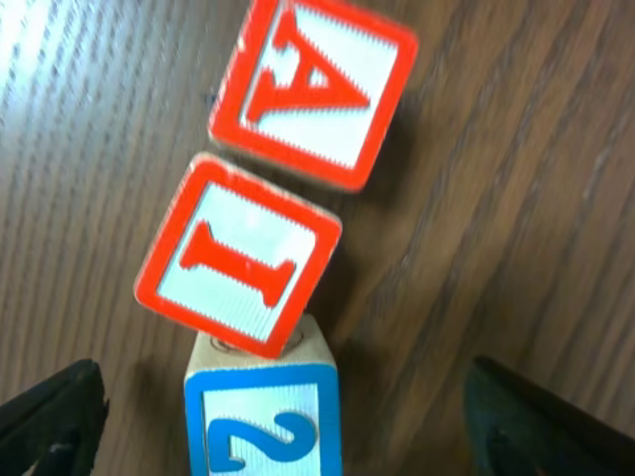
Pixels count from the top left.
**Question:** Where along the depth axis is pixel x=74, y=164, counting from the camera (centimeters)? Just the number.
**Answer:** 10

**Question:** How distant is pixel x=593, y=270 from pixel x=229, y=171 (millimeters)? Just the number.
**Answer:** 104

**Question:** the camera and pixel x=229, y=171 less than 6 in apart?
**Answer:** yes

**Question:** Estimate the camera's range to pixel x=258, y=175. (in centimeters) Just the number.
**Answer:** 11

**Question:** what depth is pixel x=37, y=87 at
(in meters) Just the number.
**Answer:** 0.09

